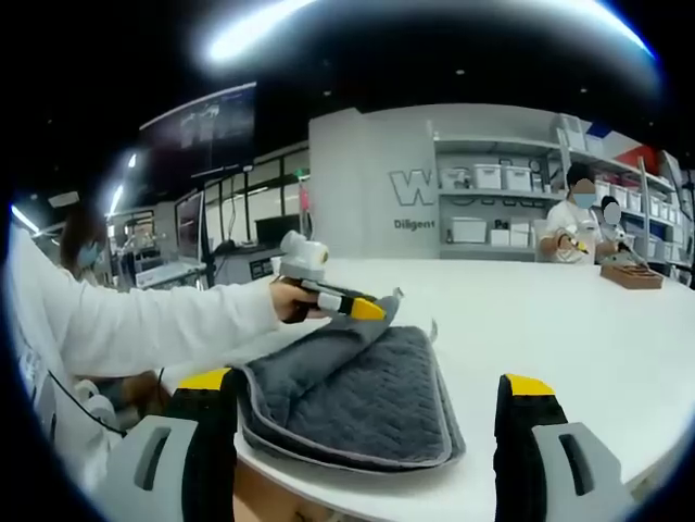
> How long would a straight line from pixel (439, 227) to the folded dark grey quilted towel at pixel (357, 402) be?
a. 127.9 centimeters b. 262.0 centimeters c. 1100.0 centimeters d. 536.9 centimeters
b
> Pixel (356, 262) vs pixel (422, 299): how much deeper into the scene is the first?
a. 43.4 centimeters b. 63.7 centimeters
b
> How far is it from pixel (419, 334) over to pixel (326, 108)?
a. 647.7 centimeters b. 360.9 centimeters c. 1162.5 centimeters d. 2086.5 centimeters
b
